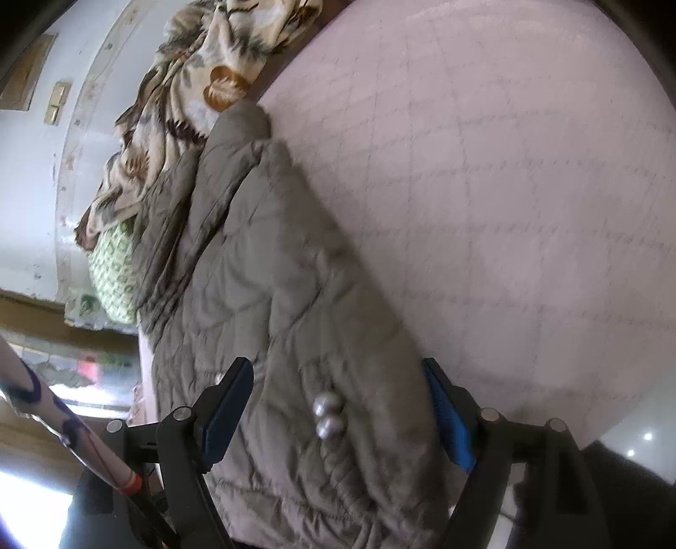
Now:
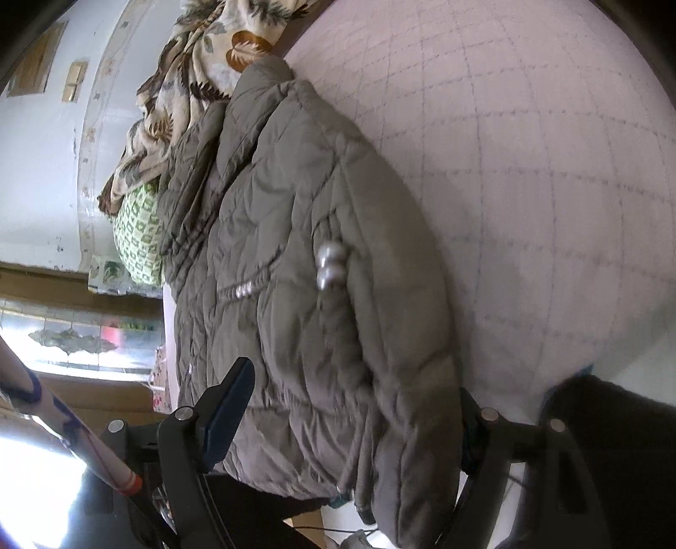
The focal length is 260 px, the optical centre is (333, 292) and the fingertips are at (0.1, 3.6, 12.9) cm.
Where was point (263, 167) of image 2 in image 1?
[234, 248]
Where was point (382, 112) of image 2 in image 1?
[364, 198]
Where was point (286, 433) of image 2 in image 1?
[275, 512]
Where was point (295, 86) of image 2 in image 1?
[268, 149]
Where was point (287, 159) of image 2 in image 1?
[262, 260]
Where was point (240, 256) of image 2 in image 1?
[217, 343]
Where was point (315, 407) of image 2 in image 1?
[314, 508]
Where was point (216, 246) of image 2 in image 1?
[192, 316]
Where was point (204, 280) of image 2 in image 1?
[180, 345]
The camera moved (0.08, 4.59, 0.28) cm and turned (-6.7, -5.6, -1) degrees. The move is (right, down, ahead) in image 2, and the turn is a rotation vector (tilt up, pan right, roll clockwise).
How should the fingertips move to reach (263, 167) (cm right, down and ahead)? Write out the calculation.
Match in image 1: (234, 248)
Lens distortion: too large to triangulate
Depth by eye: about 19.4 cm
Right of the camera: about -5.9 cm
Down from the camera: about -10.5 cm
Offset = (right, down, depth) - fingertips = (-5.9, -10.5, 19.4) - (0.1, 3.6, 12.9) = (-6.0, -14.1, 6.5) cm
If I closed now, would that point be between the fingertips? no
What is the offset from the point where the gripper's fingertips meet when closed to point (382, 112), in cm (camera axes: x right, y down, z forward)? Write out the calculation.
Match in image 1: (364, 198)
Lens distortion: too large to triangulate
Depth by eye: about 14.6 cm
Right of the camera: about 3.4 cm
Down from the camera: about -12.4 cm
Offset = (right, down, depth) - fingertips = (3.4, -12.4, 14.6) - (0.1, 3.6, 12.9) = (3.3, -16.0, 1.7) cm
If I closed now, would that point be between the fingertips? no
